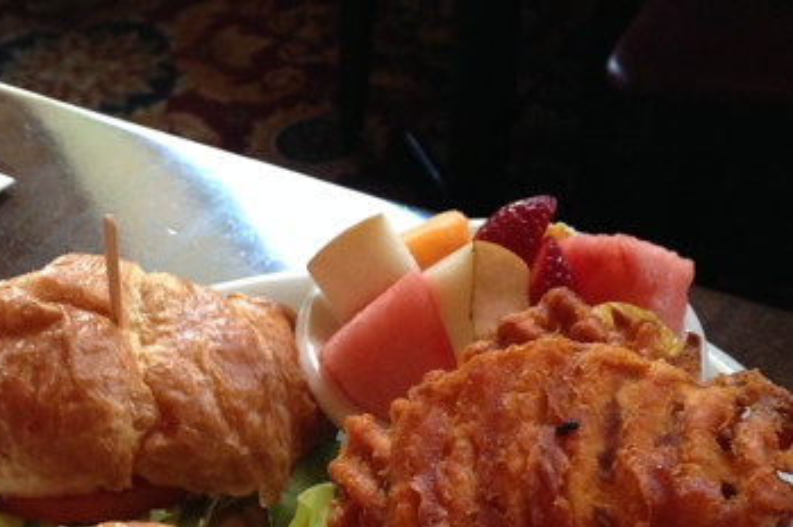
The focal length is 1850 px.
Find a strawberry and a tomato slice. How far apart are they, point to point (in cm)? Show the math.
Strawberry: pixel (521, 226), depth: about 46.9 cm
Tomato slice: pixel (92, 505), depth: about 44.7 cm
Difference across the image: about 12.8 cm
Depth difference = 46.9 - 44.7 = 2.2 cm
Total distance = sqrt(difference across the image^2 + depth difference^2) = sqrt(12.8^2 + 2.2^2) = 13.0 cm
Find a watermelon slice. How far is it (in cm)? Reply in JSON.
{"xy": [389, 346], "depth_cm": 45.5}
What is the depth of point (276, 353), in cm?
46.5
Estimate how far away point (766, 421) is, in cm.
36.0
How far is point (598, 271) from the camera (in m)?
0.461
